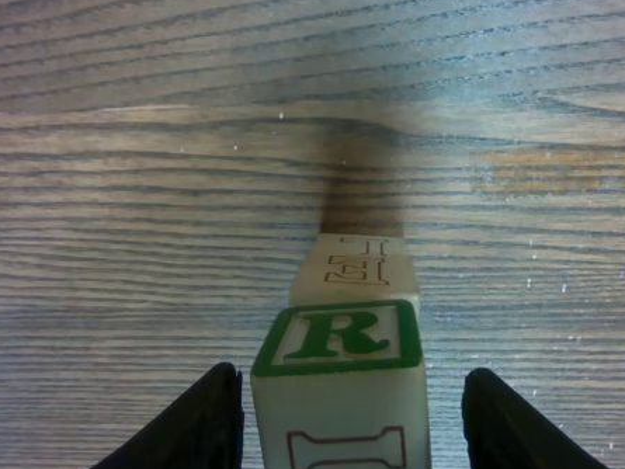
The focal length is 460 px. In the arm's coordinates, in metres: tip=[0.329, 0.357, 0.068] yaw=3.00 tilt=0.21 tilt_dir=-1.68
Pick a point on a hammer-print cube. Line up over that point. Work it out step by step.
Hammer-print cube: pixel (337, 370)
Spot straight below the gripper: (363, 390)
Error right in the picture ≈ -0.004 m
Error up in the picture ≈ 0.015 m
Picture right, in the arm's axes = (cos(yaw), sin(yaw)) = (cos(3.00), sin(3.00)) = (-0.990, 0.141)
Picture up, in the arm's axes = (-sin(yaw), cos(yaw)) = (-0.141, -0.990)
Move = error right * picture right + error up * picture up = -0.004 * (-0.990, 0.141) + 0.015 * (-0.141, -0.990) = (0.002, -0.015) m
New position = tip + move = (0.329, 0.357) + (0.002, -0.015) = (0.331, 0.342) m
Distance to move = sqrt(0.002^2 + (-0.015)^2) = 0.015 m
Lined up to begin with (within 0.02 m)? 0.015 < 0.02, so yes
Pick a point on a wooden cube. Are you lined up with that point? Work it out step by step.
Wooden cube: pixel (357, 268)
Spot straight below the gripper: (363, 390)
Error right in the picture ≈ -0.002 m
Error up in the picture ≈ 0.018 m
Picture right, in the arm's axes = (cos(yaw), sin(yaw)) = (cos(3.00), sin(3.00)) = (-0.990, 0.141)
Picture up, in the arm's axes = (-sin(yaw), cos(yaw)) = (-0.141, -0.990)
Move = error right * picture right + error up * picture up = -0.002 * (-0.990, 0.141) + 0.018 * (-0.141, -0.990) = (-0.001, -0.018) m
New position = tip + move = (0.329, 0.357) + (-0.001, -0.018) = (0.328, 0.339) m
Distance to move = sqrt((-0.001)^2 + (-0.018)^2) = 0.018 m
Lined up (within 0.02 m)? 0.018 < 0.02, so yes
